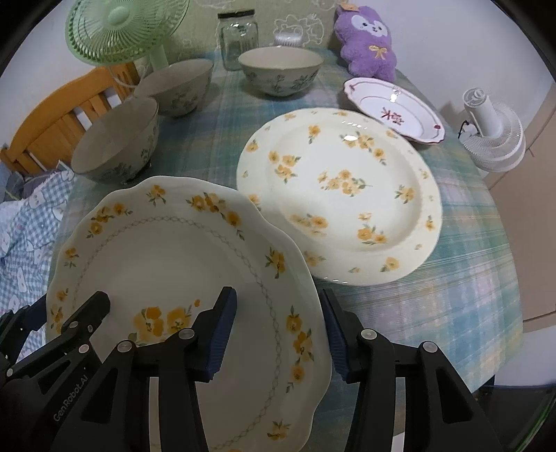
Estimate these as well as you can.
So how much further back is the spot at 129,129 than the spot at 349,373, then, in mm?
140 millimetres.
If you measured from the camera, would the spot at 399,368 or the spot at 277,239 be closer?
The spot at 399,368.
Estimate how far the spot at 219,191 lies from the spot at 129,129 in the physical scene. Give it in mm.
211 millimetres.
